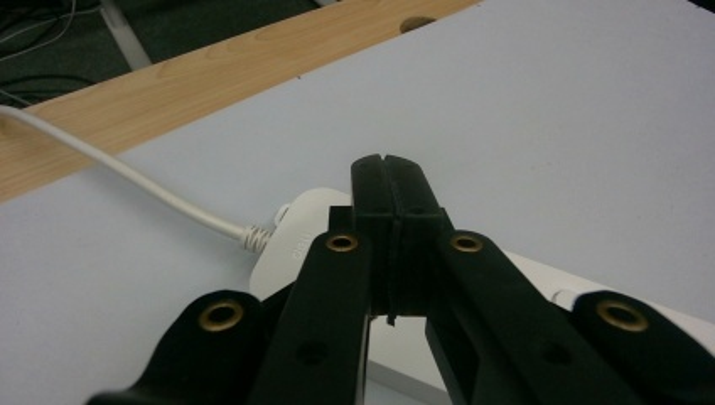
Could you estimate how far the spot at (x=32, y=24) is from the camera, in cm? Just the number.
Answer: 134.4
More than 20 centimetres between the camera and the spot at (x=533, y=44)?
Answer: Yes.
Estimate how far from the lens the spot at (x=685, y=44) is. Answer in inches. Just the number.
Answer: 13.0
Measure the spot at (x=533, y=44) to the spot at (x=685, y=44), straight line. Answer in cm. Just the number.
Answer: 14.5
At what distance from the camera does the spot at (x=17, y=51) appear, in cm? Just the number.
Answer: 126.7
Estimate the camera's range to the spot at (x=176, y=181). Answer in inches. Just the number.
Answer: 8.4
